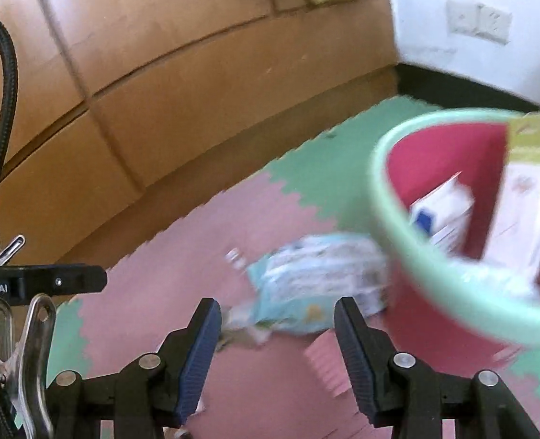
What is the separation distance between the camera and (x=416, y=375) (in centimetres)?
6.5

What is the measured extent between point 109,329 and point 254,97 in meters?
0.549

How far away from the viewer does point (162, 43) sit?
0.430 meters

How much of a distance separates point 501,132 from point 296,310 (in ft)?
1.079

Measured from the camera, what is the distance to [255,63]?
1.791 feet

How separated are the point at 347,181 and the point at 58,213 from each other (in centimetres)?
58.5

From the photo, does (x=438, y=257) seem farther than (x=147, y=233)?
No

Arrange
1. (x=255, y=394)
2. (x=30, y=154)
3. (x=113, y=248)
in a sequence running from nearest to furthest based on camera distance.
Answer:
(x=255, y=394), (x=30, y=154), (x=113, y=248)

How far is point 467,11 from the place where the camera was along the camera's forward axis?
1.515 ft

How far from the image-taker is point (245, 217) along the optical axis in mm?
593

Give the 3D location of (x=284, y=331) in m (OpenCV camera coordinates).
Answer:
(0.019, 0.156, 0.391)

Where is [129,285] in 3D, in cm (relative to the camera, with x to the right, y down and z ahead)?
(-28.9, 13.3, 54.4)

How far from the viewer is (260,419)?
308 millimetres

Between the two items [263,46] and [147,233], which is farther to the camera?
[147,233]

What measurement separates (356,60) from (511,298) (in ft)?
2.376

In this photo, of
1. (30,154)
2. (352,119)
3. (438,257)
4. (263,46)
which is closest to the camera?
(438,257)

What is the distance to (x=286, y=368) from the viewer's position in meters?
0.352

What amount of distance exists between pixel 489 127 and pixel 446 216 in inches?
4.44

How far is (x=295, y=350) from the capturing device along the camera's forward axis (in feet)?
1.206

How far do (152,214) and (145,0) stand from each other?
444 millimetres

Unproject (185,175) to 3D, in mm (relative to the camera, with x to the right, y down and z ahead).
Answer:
(-183, -95, 618)

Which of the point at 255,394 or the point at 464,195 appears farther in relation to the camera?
the point at 255,394

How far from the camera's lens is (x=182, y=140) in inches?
21.71
